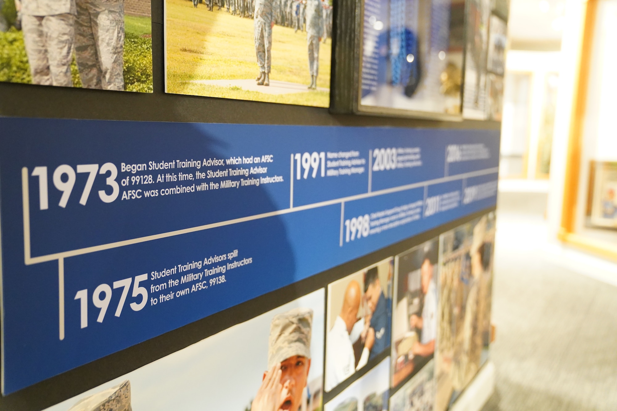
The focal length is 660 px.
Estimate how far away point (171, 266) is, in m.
0.979
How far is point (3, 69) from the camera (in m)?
0.820
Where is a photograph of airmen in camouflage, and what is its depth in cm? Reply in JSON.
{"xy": [462, 306], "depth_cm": 189.5}
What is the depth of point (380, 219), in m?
1.396
